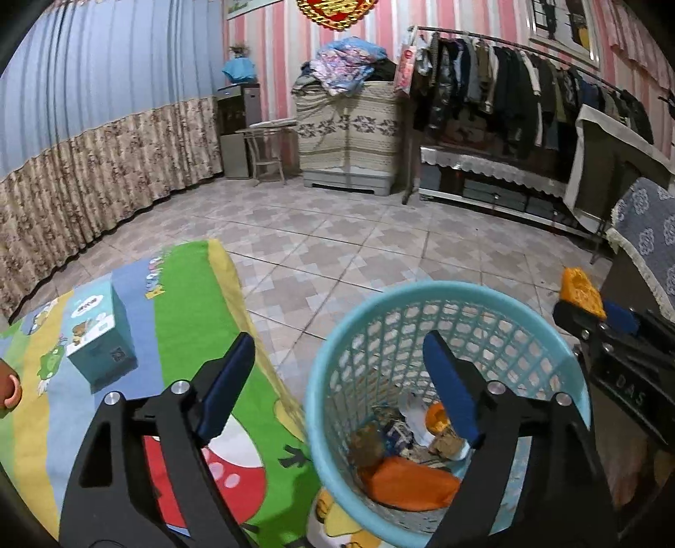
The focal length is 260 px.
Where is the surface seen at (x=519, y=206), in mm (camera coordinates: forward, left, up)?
(1513, -1312, 449)

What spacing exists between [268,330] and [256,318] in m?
0.084

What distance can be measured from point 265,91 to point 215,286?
2667mm

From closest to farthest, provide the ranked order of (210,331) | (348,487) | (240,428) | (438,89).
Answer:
(348,487), (240,428), (210,331), (438,89)

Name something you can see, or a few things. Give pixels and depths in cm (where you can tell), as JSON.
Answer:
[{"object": "play mat", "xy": [186, 304], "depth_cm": 26.0}, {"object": "teal carton", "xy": [101, 333]}, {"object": "basket", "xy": [498, 291]}]

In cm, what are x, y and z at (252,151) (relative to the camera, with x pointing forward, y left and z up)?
(226.2, 82.8, 114.2)

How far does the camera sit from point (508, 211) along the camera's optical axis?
61.23 inches

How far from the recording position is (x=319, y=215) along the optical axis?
1608mm

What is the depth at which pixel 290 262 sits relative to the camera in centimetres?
118.8

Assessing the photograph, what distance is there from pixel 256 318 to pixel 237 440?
0.792m

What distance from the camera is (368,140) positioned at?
1663 mm

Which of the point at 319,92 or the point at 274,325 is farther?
the point at 319,92

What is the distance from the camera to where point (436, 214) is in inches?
63.80

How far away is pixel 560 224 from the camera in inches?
54.41

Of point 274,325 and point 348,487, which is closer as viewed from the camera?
point 348,487

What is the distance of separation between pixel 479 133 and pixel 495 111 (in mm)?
484

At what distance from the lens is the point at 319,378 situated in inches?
6.63

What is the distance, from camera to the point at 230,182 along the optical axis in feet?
7.832
